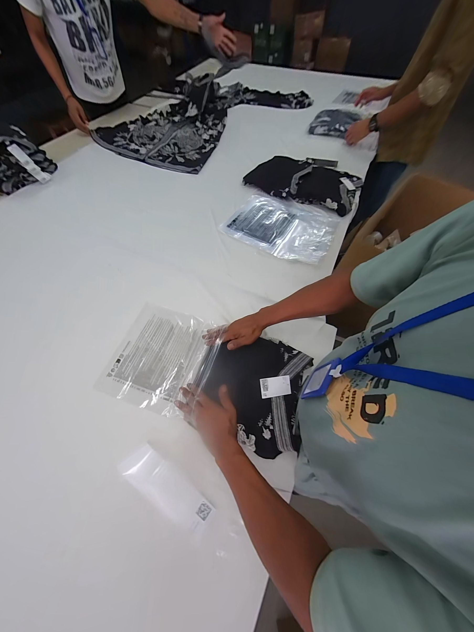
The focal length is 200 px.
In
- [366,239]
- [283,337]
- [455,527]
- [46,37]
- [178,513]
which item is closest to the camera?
[455,527]

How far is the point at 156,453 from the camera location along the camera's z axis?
17.73 inches

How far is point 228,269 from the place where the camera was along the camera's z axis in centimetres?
72.5

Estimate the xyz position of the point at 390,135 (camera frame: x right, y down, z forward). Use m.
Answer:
(0.794, -0.933, 1.042)

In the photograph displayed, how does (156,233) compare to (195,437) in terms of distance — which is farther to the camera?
(156,233)

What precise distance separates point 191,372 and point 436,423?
49.8cm

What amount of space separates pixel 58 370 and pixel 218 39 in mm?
1889

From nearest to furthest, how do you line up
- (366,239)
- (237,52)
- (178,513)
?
(178,513) → (366,239) → (237,52)

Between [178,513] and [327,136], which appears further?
[327,136]

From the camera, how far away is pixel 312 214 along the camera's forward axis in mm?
868

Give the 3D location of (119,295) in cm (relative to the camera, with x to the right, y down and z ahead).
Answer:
(-46.1, -8.2, 79.3)

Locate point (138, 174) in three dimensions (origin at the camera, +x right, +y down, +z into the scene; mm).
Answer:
(-514, -743, 1058)

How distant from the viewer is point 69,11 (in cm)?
98.9

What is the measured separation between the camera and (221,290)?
687 millimetres

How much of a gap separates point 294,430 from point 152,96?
236.2 centimetres

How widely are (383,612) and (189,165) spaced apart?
1.423 m

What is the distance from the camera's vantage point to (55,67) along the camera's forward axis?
110.5cm

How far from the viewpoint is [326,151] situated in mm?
1262

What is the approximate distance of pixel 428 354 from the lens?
6.66 inches

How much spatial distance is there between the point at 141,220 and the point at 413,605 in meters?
1.169

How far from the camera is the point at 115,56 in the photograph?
1215 mm

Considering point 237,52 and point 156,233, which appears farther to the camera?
point 237,52

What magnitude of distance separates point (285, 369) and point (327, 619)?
0.358 m
